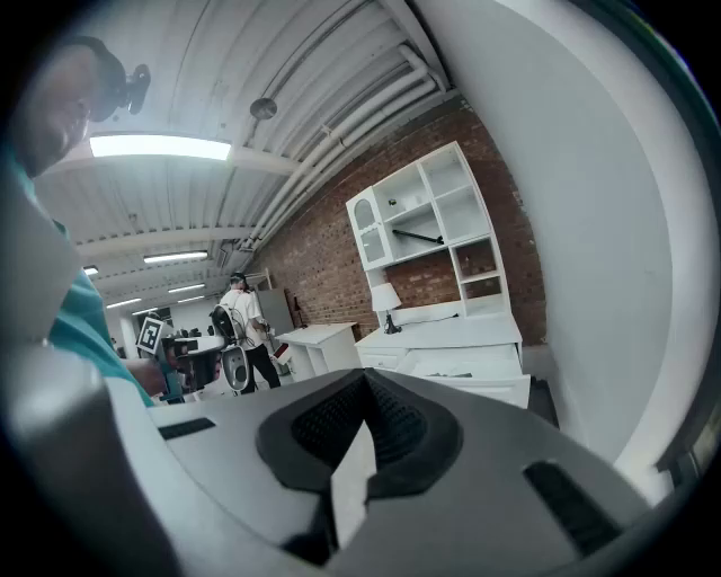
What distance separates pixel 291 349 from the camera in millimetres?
2148

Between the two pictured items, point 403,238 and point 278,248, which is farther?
point 278,248

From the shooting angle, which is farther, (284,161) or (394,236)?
(284,161)

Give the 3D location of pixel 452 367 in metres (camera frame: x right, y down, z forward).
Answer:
(0.452, 0.412, 0.780)

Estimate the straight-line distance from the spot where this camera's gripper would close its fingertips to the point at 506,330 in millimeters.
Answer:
952

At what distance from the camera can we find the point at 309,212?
231.7 centimetres

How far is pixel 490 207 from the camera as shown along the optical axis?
105.4 cm

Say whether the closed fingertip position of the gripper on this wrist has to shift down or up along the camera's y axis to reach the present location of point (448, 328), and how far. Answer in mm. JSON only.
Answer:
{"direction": "down", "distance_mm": 202}

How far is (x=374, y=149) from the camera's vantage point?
1.527 meters

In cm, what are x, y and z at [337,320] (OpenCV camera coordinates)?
(-38.0, 44.5, 231.3)

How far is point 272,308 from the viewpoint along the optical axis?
2.773 metres

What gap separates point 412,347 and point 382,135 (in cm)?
199.1

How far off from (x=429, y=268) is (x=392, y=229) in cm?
47.0

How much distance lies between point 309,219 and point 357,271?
1174 millimetres

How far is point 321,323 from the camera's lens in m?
2.559

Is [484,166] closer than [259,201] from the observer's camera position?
Yes

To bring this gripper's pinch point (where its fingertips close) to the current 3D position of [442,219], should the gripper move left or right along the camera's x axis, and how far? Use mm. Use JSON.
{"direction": "right", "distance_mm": 519}

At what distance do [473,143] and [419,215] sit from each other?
0.784 m

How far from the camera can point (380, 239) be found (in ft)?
4.377

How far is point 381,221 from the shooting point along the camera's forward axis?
1.270 m

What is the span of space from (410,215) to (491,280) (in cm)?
81.0

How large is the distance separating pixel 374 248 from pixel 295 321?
92.30 inches

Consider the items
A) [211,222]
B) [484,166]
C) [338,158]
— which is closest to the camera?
[484,166]

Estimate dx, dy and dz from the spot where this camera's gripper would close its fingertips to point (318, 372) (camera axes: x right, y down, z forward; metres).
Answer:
(-0.525, 0.905, 1.686)

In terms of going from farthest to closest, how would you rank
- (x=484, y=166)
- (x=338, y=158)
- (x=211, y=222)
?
(x=211, y=222) > (x=338, y=158) > (x=484, y=166)

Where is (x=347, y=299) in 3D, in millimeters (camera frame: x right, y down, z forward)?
(-218, 136, 2123)

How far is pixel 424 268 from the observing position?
146.7 centimetres
